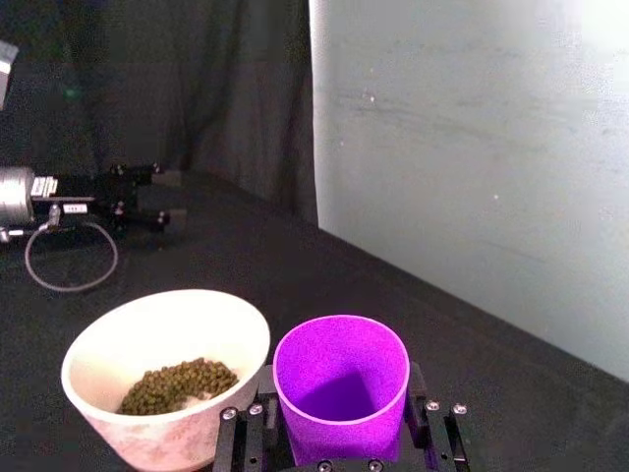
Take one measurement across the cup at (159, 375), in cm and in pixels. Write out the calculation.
True span: about 13.0 cm
Opposite edges: (111, 447), (216, 292)
Span in pixels = sqrt((216 - 111)^2 + (447 - 292)^2) = 187 px
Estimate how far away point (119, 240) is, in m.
0.569
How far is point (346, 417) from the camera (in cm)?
17.4
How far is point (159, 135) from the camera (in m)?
0.863
